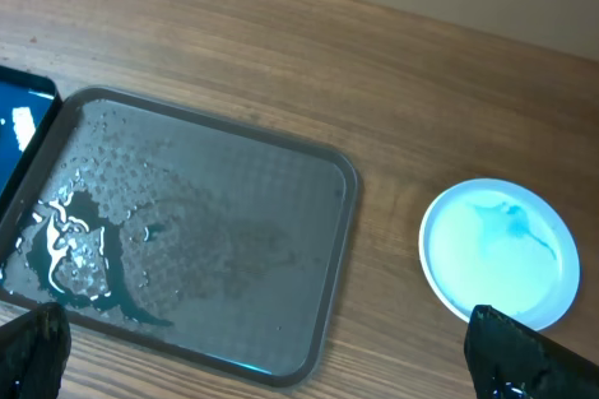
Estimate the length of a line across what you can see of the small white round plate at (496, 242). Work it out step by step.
Real size ≈ 19.5 cm
Edges: (419, 242), (579, 262)
Size in pixels = √((579 − 419)² + (262 − 242)²) = 161 px
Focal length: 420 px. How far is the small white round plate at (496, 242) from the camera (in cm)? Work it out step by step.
Depth = focal length × real size / size in pixels = 420 × 19.5 / 161 = 50.9 cm
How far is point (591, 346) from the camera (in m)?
0.483
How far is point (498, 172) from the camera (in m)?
0.563
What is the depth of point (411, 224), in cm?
53.0
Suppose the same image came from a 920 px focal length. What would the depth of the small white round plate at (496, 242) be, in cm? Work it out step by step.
Depth = focal length × real size / size in pixels = 920 × 19.5 / 161 = 111.4 cm
